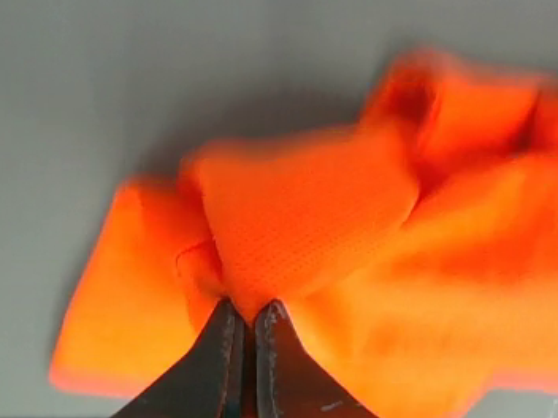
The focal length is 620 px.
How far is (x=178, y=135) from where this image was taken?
19.4 centimetres

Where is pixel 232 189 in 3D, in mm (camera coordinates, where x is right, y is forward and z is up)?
(-13, 170, 5)

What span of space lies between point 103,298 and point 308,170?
0.270 feet

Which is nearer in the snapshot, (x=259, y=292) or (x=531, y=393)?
(x=259, y=292)

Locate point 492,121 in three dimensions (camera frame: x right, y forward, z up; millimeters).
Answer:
(68, 202, 28)

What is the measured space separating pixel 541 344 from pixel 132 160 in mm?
153

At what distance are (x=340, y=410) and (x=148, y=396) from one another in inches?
1.06

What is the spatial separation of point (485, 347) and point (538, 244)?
0.131 ft

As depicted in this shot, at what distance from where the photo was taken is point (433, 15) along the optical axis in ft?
0.646

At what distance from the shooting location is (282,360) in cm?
10.1

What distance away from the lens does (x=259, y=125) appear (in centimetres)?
19.9

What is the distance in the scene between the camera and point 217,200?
0.548ft

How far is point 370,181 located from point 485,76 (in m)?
0.065

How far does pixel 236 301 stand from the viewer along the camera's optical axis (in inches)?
5.58

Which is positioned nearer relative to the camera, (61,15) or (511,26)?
(61,15)

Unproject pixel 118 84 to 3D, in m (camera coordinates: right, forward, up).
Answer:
(-0.048, 0.182, 0.037)

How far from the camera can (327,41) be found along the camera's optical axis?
192 mm

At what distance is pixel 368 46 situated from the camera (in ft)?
0.645

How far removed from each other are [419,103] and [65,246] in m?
0.123

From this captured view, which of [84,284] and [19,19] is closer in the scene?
[19,19]

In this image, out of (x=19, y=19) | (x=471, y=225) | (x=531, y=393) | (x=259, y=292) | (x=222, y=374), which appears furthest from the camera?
(x=531, y=393)

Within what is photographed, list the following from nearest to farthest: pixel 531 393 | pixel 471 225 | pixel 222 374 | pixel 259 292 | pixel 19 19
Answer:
pixel 222 374
pixel 259 292
pixel 19 19
pixel 471 225
pixel 531 393

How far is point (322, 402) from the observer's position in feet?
0.276
